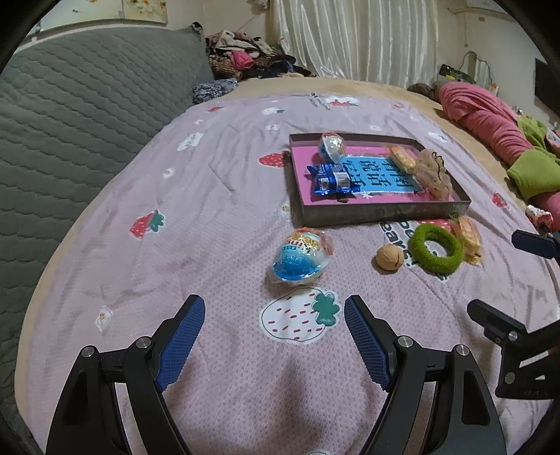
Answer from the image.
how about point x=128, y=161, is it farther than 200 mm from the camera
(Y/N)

Y

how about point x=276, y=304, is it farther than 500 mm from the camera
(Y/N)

N

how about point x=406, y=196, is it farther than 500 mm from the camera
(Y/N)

N

